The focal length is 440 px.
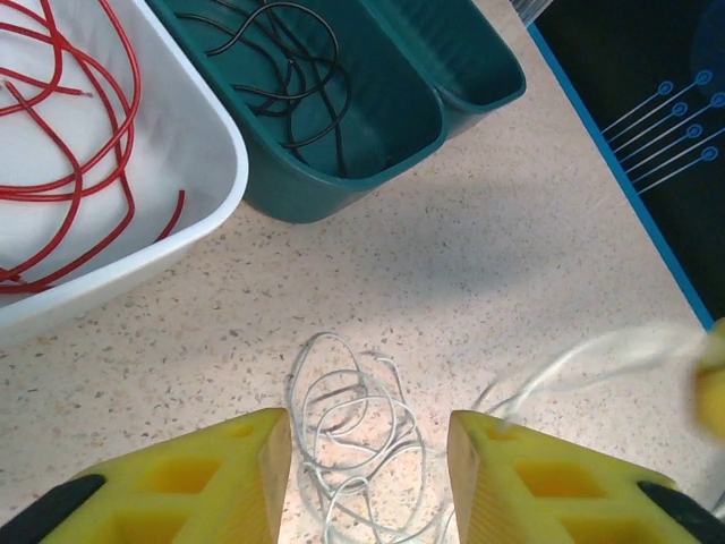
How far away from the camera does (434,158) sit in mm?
402

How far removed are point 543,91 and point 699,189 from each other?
0.817 feet

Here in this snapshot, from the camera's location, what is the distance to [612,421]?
372 mm

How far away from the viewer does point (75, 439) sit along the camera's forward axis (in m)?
0.181

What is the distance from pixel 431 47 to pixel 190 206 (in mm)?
347

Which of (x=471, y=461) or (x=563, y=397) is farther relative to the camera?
(x=563, y=397)

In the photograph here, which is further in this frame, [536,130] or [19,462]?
[536,130]

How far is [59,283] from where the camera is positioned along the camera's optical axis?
0.197 m

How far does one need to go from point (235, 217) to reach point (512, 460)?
231 millimetres

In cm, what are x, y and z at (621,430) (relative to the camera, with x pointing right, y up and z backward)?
(22.2, -13.6, -37.4)

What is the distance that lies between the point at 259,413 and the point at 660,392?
0.477m

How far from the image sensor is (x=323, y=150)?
32.6 cm

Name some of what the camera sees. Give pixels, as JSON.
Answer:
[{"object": "black cable", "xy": [290, 81]}]

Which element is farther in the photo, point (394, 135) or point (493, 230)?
point (493, 230)

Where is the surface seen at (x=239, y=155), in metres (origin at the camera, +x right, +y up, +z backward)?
(-0.057, 0.054, -0.204)

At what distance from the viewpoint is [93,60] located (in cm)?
22.3

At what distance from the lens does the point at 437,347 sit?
30.6 cm

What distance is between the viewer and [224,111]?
21.0cm
